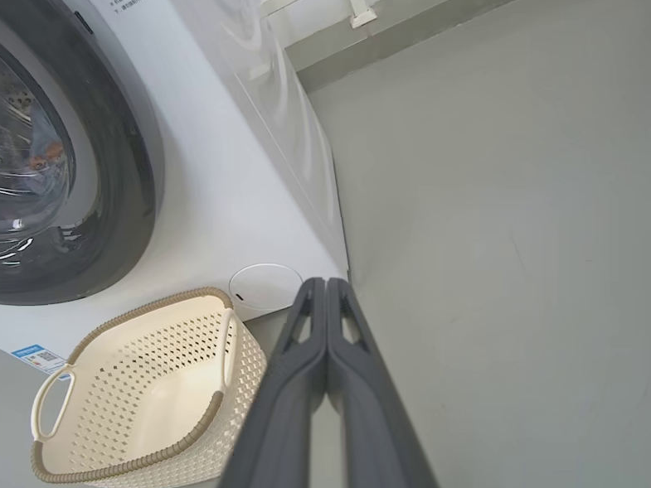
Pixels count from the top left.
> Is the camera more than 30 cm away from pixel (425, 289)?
yes
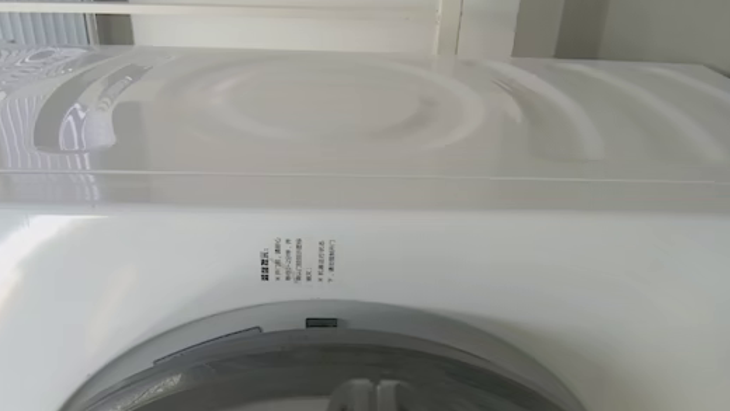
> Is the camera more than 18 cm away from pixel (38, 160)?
yes
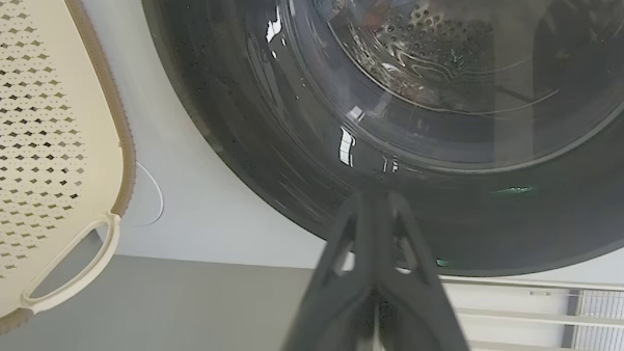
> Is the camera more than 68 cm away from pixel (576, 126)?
no
